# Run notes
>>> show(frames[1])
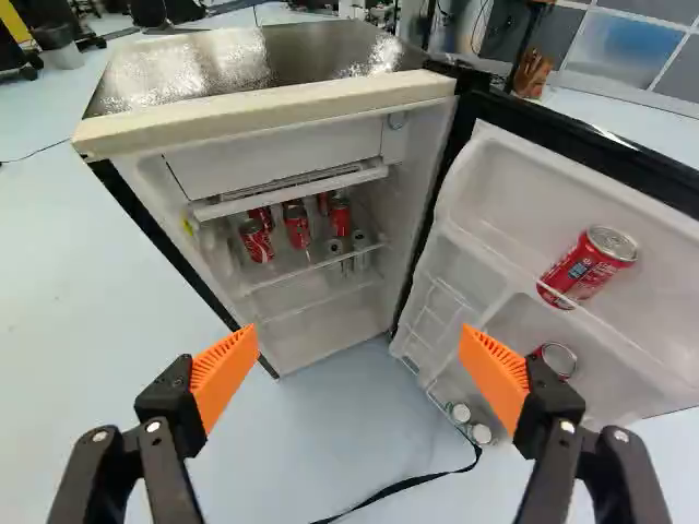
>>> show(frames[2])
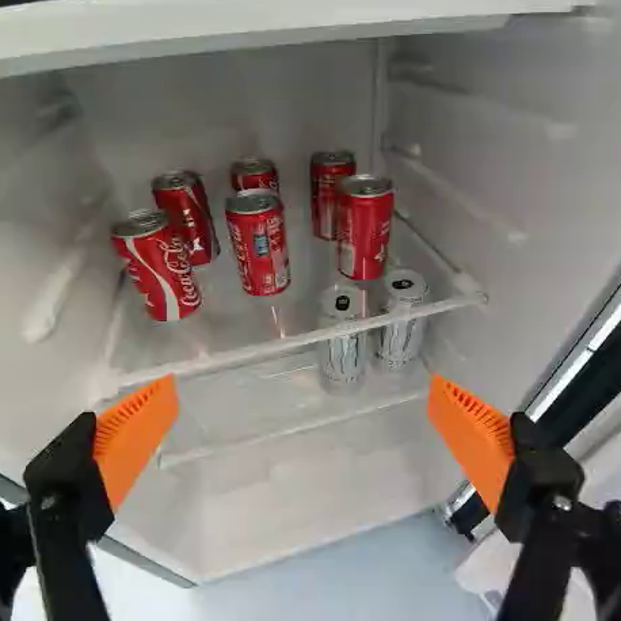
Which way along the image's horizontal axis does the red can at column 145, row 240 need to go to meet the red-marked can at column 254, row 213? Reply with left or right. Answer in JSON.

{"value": "right"}

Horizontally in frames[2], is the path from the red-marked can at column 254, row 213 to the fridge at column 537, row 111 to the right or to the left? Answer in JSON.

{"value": "right"}

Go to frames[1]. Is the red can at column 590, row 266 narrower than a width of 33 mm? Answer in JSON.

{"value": false}

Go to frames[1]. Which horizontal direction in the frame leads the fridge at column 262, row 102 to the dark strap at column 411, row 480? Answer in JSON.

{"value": "right"}

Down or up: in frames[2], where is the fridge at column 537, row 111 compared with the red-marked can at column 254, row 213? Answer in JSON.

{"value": "up"}

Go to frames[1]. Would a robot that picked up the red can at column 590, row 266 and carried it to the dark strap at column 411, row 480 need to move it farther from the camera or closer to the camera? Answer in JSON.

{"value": "farther"}

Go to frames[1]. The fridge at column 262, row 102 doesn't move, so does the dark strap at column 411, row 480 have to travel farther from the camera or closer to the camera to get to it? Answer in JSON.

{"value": "closer"}

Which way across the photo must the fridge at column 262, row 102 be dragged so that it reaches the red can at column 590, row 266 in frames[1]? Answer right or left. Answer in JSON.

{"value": "right"}

